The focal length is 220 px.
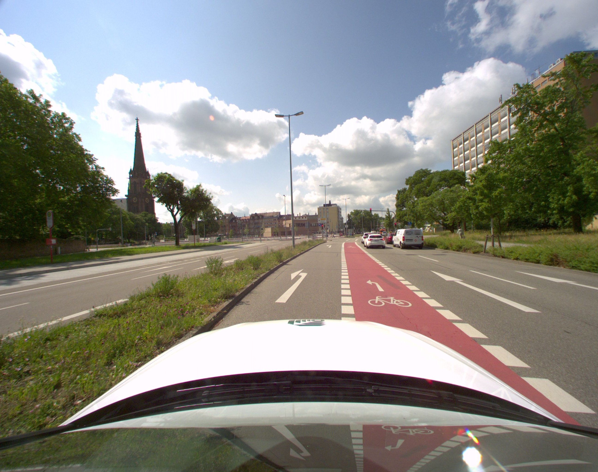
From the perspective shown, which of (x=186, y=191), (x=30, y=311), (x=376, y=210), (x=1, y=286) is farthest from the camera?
(x=376, y=210)

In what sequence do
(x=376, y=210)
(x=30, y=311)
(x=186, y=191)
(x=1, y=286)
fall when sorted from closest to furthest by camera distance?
(x=30, y=311), (x=1, y=286), (x=186, y=191), (x=376, y=210)

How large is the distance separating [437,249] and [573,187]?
1167 cm

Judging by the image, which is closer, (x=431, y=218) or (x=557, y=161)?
(x=557, y=161)

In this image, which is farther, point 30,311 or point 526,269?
point 526,269

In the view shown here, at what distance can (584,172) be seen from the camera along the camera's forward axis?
16986 millimetres

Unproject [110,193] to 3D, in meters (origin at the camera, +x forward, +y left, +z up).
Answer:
(37.99, 32.75, 6.97)

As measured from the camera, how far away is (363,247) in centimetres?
2334

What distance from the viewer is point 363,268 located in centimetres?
986

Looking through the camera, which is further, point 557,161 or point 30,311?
point 557,161

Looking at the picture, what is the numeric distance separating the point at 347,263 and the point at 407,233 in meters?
11.2

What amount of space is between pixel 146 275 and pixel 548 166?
33.3 meters

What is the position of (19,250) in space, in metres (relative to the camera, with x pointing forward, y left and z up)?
(26.75, 33.96, -1.91)

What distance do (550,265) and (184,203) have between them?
3668 centimetres

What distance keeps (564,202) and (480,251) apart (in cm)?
1100

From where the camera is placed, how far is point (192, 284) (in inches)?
248

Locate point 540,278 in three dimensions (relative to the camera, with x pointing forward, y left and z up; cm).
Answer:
(720, -763, -138)

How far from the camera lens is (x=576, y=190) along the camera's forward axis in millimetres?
18510

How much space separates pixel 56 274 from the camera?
12.2m

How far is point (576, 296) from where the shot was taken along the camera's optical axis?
5187mm

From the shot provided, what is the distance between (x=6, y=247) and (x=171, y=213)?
16.7 m

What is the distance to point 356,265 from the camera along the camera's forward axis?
10.8 meters

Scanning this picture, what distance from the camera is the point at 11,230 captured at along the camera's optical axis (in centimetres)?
2623
